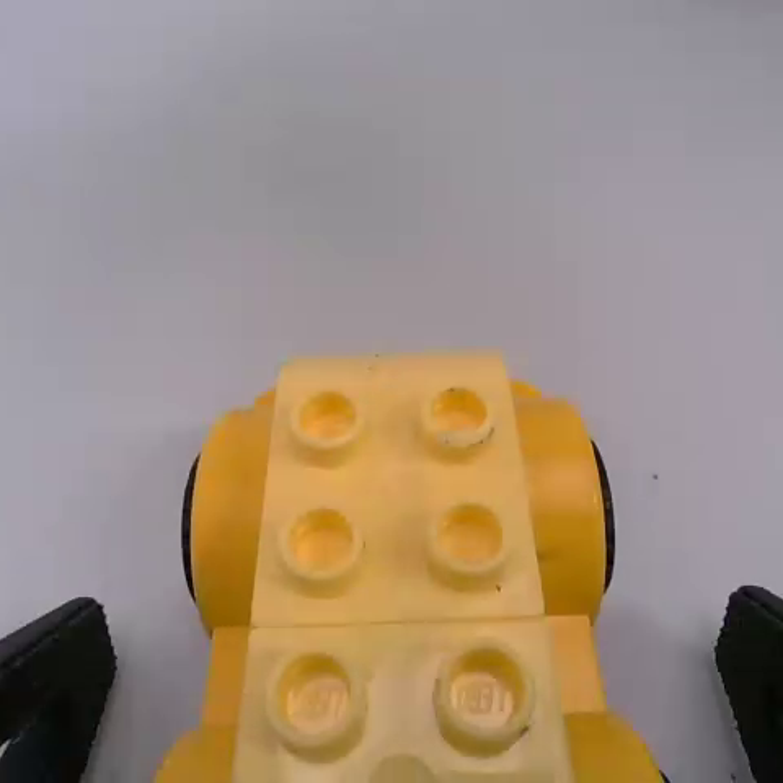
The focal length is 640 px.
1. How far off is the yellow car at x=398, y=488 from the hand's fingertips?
0.030 m
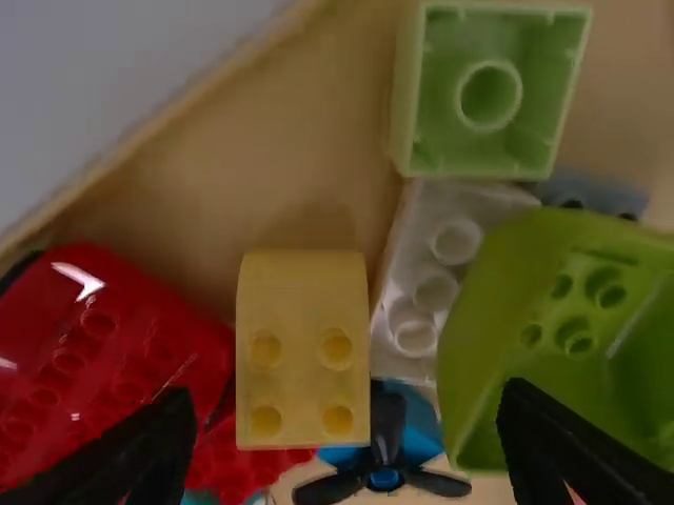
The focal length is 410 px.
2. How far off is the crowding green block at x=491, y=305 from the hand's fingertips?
0.042 m
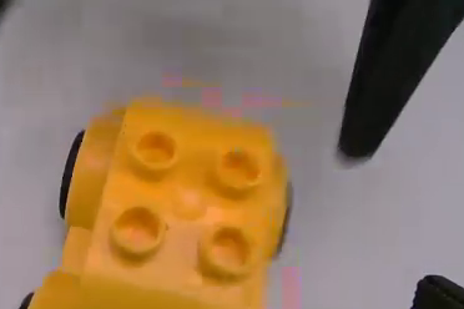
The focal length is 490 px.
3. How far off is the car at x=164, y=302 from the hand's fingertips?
0.010 m
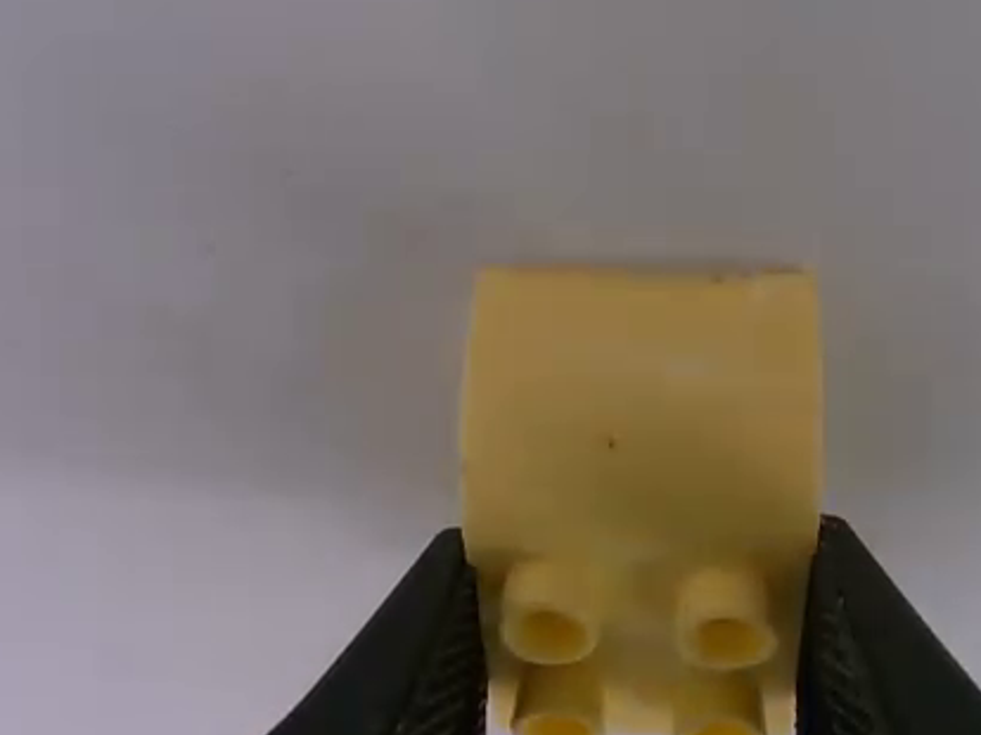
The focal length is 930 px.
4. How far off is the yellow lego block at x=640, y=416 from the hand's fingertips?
0.021 m
